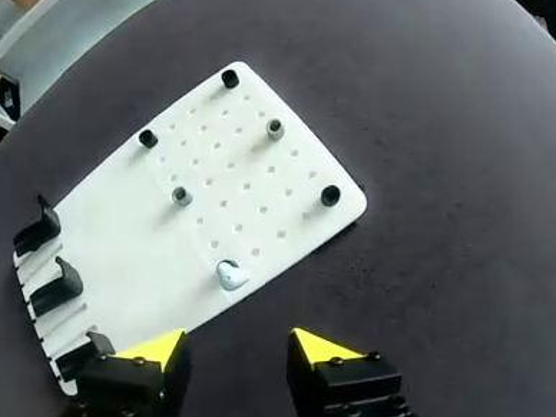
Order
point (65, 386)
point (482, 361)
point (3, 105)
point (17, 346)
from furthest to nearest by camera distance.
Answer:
1. point (3, 105)
2. point (17, 346)
3. point (65, 386)
4. point (482, 361)

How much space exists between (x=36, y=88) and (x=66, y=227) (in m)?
1.549

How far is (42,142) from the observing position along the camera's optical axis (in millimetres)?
259

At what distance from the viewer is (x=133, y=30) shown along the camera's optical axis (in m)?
0.278

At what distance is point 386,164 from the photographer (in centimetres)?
20.4

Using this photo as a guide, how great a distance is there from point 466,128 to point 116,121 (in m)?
0.303

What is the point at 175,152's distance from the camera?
22.1 centimetres

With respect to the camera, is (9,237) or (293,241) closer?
(293,241)

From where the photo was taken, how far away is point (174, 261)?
200 mm

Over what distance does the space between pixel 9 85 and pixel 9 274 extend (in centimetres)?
176.2

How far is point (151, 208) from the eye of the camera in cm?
21.2

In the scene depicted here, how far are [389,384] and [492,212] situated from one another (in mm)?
179

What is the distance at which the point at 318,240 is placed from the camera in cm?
19.2

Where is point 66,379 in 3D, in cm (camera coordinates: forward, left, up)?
(16.4, 16.1, -13.2)

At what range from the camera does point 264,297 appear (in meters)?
0.192

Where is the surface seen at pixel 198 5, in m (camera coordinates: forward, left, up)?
(0.272, 0.081, 0.228)

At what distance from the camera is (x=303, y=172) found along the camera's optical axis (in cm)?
20.4

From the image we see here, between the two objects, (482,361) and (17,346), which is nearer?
(482,361)

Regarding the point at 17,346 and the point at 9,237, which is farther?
the point at 9,237

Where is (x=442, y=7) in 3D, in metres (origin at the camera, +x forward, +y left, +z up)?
(0.236, -0.181, 0.215)

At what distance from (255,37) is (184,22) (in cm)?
9.1

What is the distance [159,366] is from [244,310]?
4.64 inches

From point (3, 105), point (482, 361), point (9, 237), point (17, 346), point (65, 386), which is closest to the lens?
point (482, 361)
